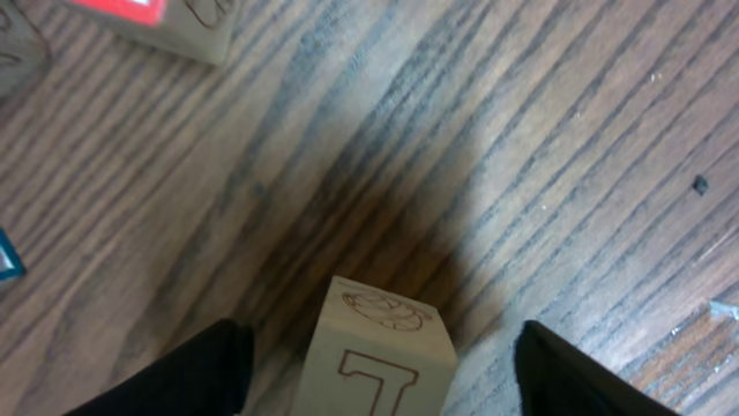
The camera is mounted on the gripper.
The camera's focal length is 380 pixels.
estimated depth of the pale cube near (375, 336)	78 mm
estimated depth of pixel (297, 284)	106 mm
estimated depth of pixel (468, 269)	104 mm
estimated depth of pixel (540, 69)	97 mm
